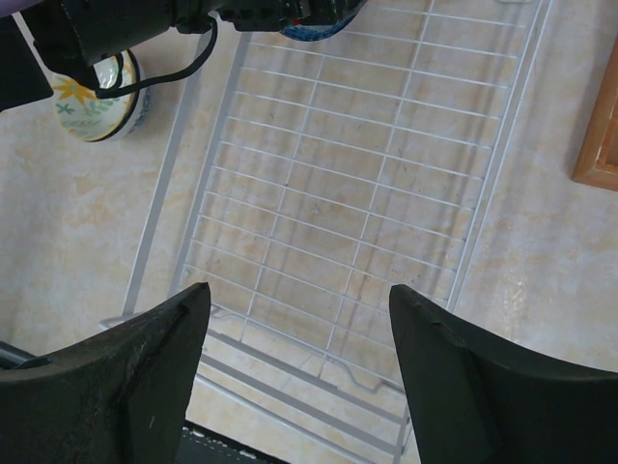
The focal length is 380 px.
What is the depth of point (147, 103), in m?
0.44
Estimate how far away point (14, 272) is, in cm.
53.4
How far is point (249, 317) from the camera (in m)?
0.42
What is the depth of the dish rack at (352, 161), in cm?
41.4
